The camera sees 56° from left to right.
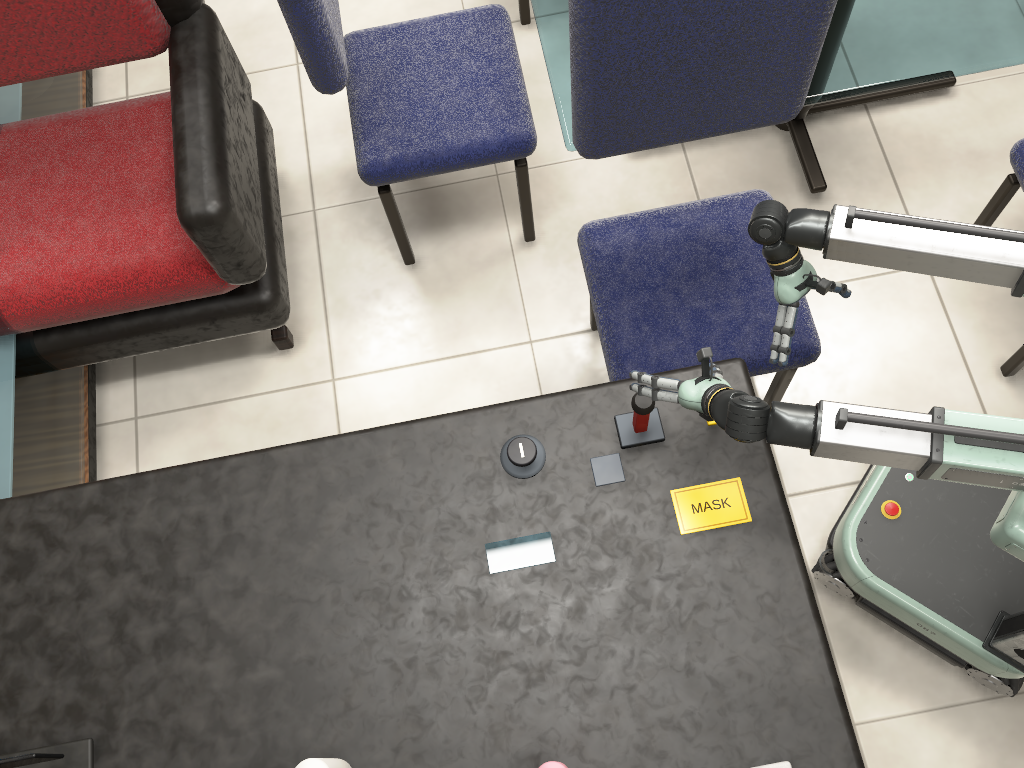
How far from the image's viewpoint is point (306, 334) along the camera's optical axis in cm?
291.6

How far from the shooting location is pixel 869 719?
2.397 metres

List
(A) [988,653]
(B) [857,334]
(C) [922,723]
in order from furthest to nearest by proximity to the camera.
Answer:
(B) [857,334]
(C) [922,723]
(A) [988,653]

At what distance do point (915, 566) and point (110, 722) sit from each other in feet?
5.865

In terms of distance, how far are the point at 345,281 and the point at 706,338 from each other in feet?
4.093

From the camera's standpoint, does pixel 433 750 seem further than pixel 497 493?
No

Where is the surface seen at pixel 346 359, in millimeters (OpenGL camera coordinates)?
(-497, 74, -2875)

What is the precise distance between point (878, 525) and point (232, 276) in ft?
5.592

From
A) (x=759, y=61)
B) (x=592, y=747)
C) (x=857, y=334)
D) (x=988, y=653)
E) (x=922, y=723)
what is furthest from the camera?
(x=857, y=334)

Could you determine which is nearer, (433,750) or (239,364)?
(433,750)

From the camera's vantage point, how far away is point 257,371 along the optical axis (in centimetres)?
288.3

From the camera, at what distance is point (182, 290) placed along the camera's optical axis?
2.462m

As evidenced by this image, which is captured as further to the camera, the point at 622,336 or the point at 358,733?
the point at 622,336

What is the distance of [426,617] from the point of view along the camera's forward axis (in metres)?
1.821

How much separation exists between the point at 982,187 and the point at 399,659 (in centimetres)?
228.9

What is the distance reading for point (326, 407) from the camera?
2.822 meters

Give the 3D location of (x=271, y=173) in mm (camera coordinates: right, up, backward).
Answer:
(-700, 612, -2784)

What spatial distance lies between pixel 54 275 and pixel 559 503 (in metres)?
1.460

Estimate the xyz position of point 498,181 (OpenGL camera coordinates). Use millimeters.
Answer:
(-43, 649, -3066)

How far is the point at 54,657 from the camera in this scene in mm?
1847

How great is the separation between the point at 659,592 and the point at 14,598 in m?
1.268

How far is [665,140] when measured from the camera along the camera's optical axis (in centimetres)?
202.0

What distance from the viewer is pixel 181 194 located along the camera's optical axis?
7.196 ft
